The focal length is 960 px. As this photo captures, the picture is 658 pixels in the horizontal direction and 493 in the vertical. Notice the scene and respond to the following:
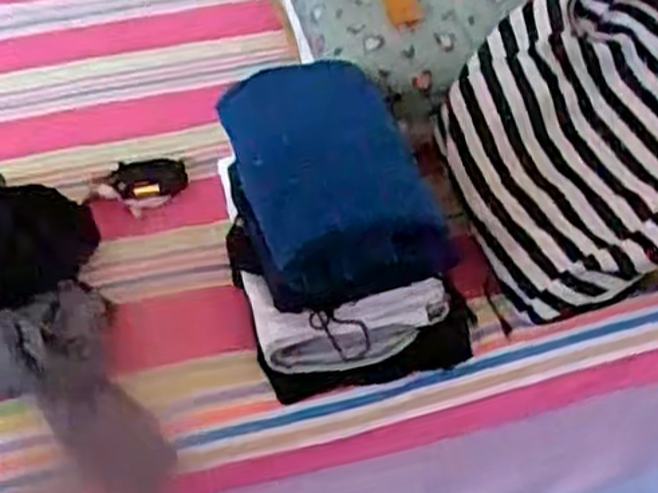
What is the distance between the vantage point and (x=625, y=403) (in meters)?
0.932

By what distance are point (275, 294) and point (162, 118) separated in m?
0.510

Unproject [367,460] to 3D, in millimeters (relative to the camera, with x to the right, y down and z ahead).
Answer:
(38, 208, 919)

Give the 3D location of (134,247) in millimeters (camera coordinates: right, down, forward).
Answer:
(-211, 2, 1046)

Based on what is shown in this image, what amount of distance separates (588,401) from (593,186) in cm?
20.7

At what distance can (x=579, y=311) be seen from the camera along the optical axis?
0.922 meters

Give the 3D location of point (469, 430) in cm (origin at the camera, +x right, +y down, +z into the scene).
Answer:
(13.7, 18.0, 92.2)

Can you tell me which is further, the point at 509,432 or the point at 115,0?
the point at 115,0

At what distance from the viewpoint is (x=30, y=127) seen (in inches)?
48.66

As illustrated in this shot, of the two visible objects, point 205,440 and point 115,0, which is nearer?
point 205,440

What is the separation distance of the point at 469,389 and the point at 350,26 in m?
0.502

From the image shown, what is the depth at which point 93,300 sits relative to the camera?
1.012 meters

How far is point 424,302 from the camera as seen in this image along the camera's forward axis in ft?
2.935

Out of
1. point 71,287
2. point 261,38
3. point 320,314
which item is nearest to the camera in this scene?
point 320,314

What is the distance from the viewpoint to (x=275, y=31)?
135.5cm

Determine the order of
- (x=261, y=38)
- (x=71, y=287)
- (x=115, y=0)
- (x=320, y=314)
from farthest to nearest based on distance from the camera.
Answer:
(x=115, y=0), (x=261, y=38), (x=71, y=287), (x=320, y=314)

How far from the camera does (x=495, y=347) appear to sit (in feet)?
3.007

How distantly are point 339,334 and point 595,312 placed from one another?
252mm

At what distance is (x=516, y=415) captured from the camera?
920mm

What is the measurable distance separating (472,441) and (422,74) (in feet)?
1.331

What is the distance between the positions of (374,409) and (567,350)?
0.194 m

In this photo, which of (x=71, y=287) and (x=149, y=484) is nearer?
(x=149, y=484)

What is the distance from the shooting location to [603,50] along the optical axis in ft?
3.335
